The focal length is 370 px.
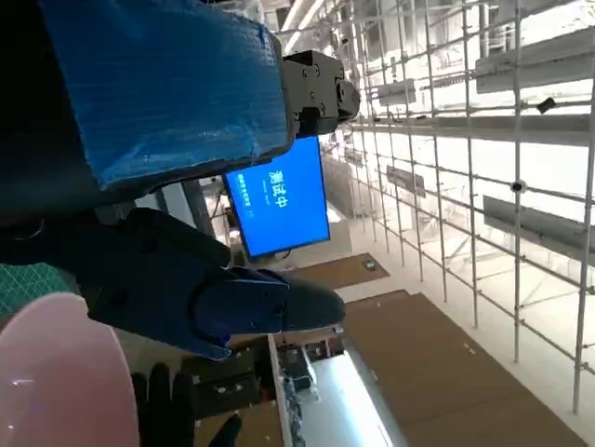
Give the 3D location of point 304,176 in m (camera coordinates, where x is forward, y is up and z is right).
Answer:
(1.344, 0.181, 0.030)

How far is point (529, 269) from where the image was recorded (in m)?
2.998

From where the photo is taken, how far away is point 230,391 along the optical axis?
2.912m

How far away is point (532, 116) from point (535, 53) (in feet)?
1.317

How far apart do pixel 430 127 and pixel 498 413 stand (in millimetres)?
2626

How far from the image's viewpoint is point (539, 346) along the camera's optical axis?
9.545ft

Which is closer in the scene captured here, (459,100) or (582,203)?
(582,203)

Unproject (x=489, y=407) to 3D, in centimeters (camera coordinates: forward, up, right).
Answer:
(231.5, -116.3, 123.9)

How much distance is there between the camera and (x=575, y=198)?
2345 mm

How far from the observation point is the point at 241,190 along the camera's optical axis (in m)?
1.318

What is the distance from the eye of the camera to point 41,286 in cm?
38.4

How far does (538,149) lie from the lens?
2.596 metres

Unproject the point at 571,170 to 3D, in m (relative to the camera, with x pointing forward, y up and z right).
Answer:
(2.373, 0.361, 1.809)

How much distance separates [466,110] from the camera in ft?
10.443

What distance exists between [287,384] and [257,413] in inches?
17.66

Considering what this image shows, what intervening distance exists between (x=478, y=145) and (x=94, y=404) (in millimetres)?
3522

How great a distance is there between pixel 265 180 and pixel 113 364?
3.401 ft

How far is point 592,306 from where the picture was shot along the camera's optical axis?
247.6cm

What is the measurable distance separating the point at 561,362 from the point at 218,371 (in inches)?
108.42

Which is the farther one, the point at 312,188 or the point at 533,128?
the point at 533,128

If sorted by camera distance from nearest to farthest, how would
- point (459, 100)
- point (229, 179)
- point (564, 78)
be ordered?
point (229, 179), point (564, 78), point (459, 100)

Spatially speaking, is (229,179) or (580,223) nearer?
(229,179)

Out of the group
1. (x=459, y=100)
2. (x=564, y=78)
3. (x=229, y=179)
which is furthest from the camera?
(x=459, y=100)
